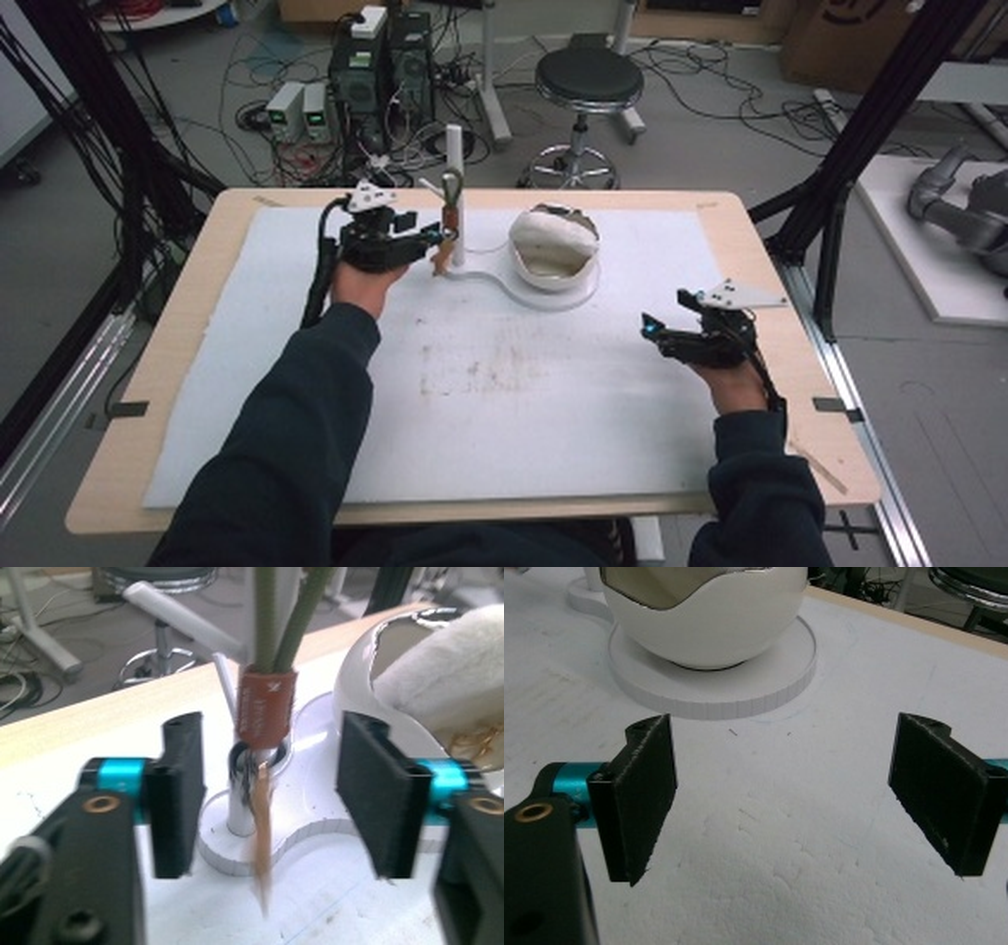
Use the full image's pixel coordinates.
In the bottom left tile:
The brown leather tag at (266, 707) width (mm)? Probably around 22 millimeters.
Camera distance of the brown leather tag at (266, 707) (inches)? I'd estimate 5.9 inches.
